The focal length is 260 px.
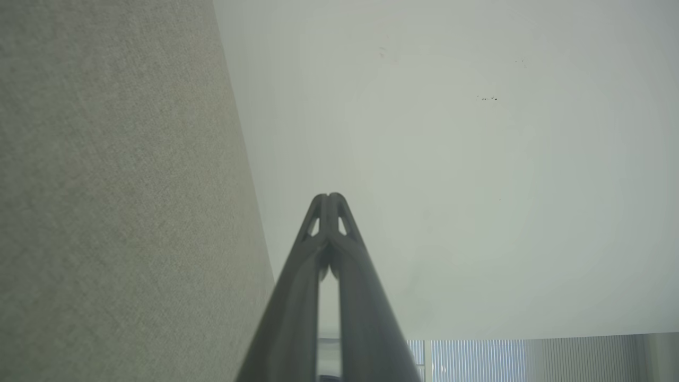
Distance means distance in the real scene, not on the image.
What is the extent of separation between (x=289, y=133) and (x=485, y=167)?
0.456 m

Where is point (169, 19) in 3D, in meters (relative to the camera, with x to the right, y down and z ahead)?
(-0.136, -0.130, 0.202)

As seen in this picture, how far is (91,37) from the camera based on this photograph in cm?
13.7

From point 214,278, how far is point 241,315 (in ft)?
0.338

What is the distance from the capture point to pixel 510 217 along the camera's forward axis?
25.96 inches

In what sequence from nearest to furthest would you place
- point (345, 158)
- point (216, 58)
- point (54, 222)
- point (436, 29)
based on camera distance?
point (54, 222)
point (216, 58)
point (436, 29)
point (345, 158)

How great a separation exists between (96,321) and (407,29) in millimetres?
575

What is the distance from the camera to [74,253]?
0.131 meters

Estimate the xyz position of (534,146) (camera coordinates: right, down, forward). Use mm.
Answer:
(437, -80, 572)

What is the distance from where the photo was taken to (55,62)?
0.391 feet

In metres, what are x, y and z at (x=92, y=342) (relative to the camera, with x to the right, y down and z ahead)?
(-0.144, 0.093, 0.141)

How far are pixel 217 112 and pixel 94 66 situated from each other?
141 mm

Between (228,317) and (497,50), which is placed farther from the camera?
(497,50)

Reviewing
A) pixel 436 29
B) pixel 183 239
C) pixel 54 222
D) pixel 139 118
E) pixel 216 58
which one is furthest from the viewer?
pixel 436 29

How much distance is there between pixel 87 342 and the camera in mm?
138

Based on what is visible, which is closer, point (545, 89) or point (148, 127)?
point (148, 127)

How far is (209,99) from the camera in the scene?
26.5 cm

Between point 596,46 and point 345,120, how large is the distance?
0.511 metres

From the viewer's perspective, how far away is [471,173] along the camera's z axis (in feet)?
2.004

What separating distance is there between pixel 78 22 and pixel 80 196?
9.3 cm

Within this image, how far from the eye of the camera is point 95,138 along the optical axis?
0.142 meters

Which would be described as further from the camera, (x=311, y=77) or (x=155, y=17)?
(x=311, y=77)

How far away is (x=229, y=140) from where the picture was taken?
0.312 m
